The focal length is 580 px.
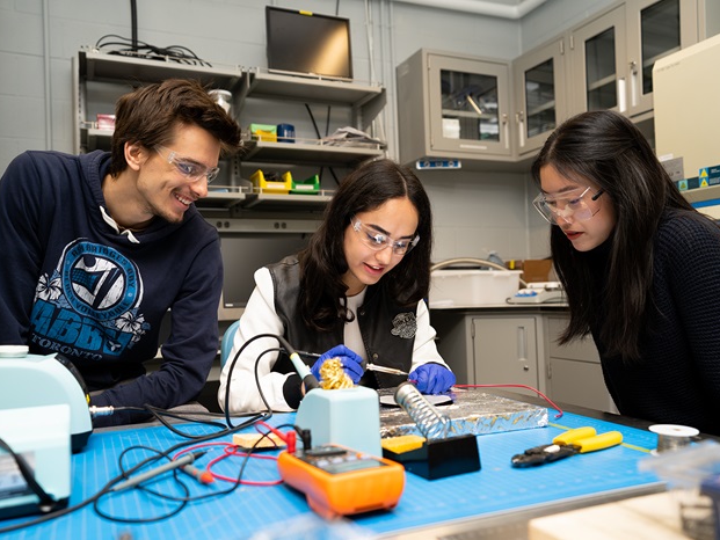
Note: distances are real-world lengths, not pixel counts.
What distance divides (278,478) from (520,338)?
7.96 feet

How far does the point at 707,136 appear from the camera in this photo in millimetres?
2052

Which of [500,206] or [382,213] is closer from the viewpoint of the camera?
[382,213]

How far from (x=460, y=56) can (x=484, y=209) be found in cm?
100

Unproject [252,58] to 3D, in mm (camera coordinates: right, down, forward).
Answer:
(-625, -1227, 3346)

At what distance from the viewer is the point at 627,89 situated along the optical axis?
9.77ft

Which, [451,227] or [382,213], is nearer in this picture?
[382,213]

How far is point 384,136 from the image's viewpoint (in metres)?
3.53

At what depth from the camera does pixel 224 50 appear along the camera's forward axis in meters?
3.28

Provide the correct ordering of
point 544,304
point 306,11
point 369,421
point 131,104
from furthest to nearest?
point 306,11 > point 544,304 > point 131,104 > point 369,421

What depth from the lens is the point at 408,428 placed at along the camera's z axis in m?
0.86

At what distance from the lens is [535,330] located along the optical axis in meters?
2.89

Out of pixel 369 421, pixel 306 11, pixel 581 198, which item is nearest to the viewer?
pixel 369 421

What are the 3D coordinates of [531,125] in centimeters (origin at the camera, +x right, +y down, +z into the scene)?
(106, -89, 356)

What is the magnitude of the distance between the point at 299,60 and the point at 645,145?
2.38 metres

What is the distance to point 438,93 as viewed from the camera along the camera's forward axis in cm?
341

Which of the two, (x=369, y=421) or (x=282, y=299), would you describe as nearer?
(x=369, y=421)

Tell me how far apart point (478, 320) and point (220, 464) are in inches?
95.1

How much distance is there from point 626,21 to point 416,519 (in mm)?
3123

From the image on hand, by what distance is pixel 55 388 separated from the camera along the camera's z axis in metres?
0.76

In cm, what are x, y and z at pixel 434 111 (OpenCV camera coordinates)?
(44, -93, 341)

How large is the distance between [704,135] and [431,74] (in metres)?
1.70

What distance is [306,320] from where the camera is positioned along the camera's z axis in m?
1.46
